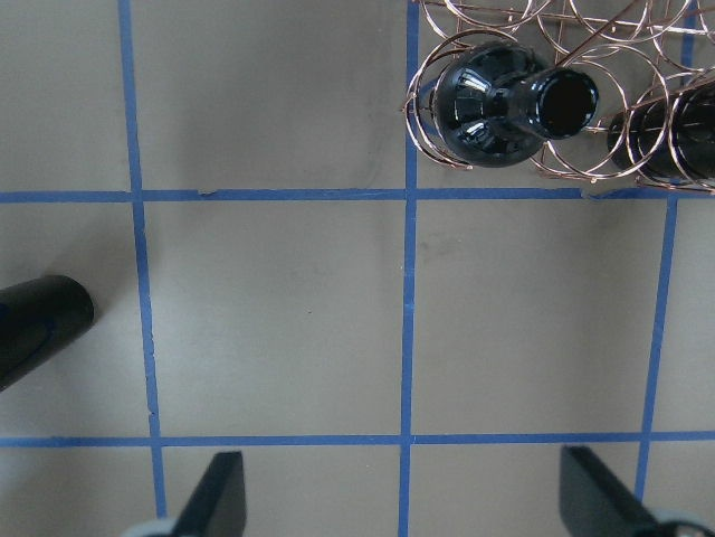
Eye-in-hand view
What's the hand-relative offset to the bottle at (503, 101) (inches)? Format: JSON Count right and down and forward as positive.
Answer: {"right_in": 2.3, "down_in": -5.2, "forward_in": 4.2}
